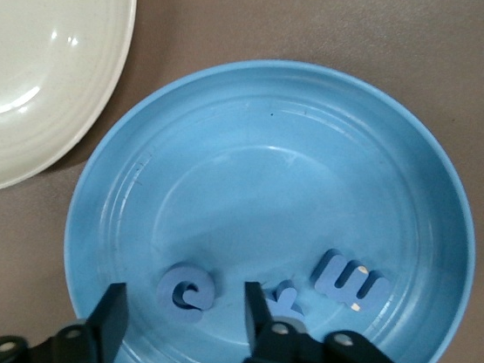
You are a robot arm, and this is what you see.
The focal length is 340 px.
Identify whether the blue plate at (x=250, y=168) is left or right of the gripper in the image.
right
How far is the blue plate at (x=250, y=168) in front of your fingers, counting only the gripper's forward direction (millimeters)? Digits only.
22
